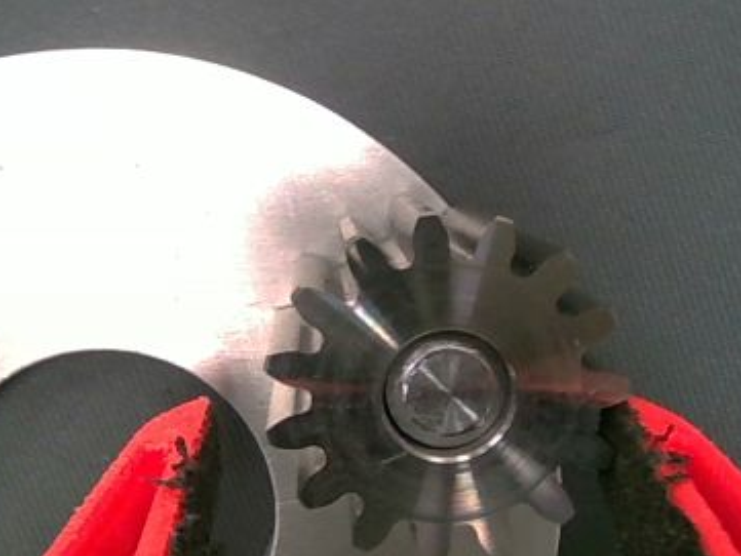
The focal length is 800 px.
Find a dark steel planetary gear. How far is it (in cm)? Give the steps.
Location: (448, 382)
Edge pixels: (441, 215), (451, 541)
Apparent size = sqrt((451 - 441)^2 + (541 - 215)^2) = 326 px
Actual size ≈ 3.7 cm
Depth = focal length * actual size / apparent size = 800 * 3.7 / 326 = 9.1 cm
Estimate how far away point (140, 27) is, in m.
0.116
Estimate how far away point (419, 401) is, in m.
0.086
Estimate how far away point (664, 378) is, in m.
0.123
